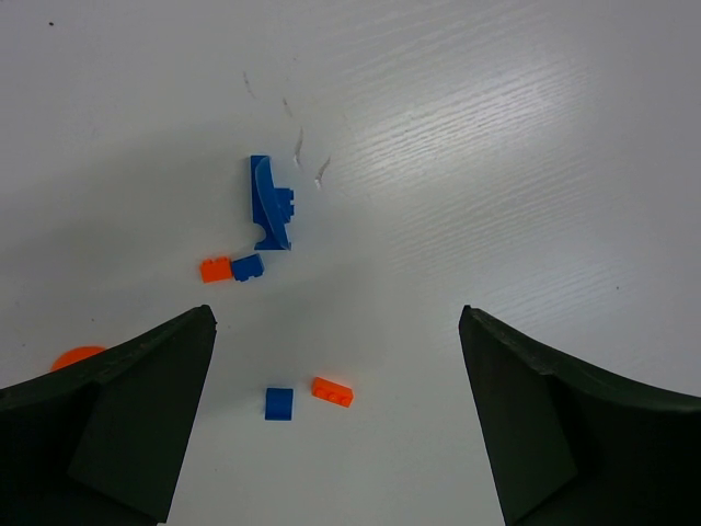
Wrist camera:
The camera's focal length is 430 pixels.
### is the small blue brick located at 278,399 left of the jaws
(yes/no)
Yes

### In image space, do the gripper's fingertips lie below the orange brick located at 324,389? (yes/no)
No.

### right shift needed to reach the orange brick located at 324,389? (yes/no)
No

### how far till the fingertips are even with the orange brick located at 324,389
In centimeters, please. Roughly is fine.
Roughly 2 centimeters ahead of the tips.

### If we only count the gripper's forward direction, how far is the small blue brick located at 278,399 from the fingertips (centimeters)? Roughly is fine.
2 centimeters forward.

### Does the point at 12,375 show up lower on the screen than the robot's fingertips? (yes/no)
Yes.

